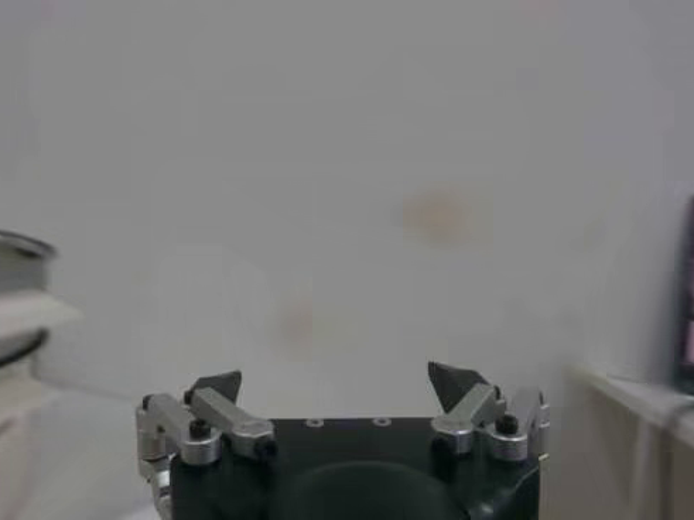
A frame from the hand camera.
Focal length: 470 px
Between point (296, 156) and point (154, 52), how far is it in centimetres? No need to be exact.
23 centimeters
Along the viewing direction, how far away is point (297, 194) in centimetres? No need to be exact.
62 centimeters
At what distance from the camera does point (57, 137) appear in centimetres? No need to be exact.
60 centimeters
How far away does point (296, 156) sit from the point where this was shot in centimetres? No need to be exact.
62 centimeters
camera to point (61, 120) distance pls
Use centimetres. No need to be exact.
60 centimeters
